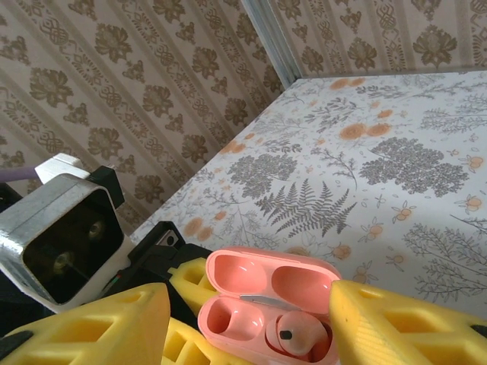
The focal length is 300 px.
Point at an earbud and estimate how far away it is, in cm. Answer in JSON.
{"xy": [294, 332], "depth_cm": 10.8}
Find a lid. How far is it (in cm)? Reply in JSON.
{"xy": [291, 279], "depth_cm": 11.9}
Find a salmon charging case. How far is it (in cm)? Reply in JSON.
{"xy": [261, 284], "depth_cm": 12.4}
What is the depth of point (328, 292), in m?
0.109
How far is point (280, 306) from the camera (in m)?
0.120
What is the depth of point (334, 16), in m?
0.586
